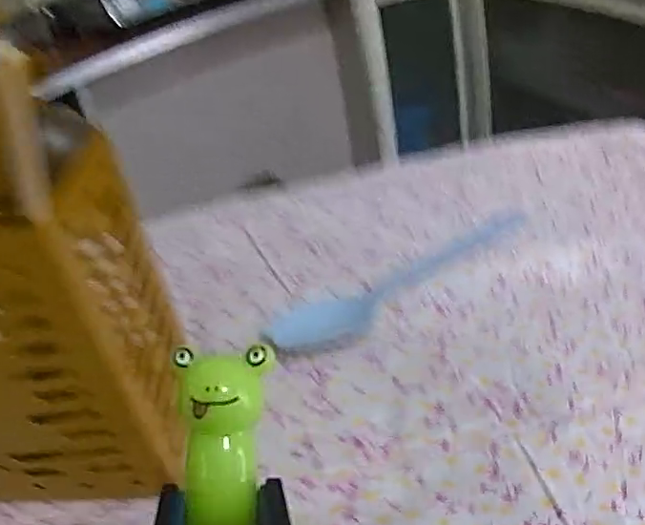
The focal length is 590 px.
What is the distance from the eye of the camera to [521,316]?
0.846 feet

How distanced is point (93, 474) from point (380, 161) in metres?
1.211

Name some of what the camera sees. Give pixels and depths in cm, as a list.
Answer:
- light blue spoon (350, 311): 27.7 cm
- floral tablecloth (598, 483): 18.4 cm
- green frog handle (221, 483): 10.2 cm
- kitchen counter (264, 6): 100.1 cm

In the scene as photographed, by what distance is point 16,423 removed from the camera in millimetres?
176

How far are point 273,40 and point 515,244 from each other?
0.939 metres

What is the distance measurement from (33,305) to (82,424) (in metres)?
0.051

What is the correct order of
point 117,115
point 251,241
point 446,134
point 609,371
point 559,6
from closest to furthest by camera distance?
point 609,371, point 251,241, point 117,115, point 559,6, point 446,134

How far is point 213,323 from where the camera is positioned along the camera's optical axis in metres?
0.285

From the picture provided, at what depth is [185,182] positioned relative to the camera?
3.644 ft

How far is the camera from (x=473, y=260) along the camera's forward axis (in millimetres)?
296

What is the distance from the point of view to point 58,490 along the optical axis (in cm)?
20.0

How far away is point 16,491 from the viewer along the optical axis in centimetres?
20.0

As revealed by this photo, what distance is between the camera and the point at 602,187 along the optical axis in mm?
337

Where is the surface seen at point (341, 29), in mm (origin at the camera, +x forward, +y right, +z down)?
(1192, 54, -499)

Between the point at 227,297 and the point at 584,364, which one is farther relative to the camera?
the point at 227,297

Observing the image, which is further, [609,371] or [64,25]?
[64,25]

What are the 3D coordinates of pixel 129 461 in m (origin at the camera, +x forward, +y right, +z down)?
(0.190, -0.067, 0.070)

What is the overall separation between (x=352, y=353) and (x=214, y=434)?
0.508 feet
